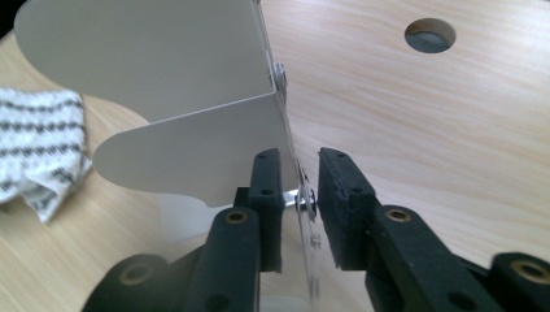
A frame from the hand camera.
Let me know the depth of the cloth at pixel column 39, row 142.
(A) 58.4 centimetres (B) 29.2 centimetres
B
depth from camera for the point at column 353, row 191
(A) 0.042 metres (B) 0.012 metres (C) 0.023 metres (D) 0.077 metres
D
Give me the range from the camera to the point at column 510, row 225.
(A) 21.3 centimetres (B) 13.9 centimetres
A
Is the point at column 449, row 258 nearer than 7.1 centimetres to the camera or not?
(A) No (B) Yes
B
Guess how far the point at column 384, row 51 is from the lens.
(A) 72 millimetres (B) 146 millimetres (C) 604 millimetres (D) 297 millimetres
D
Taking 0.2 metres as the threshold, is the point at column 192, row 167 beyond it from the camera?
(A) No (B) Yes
A
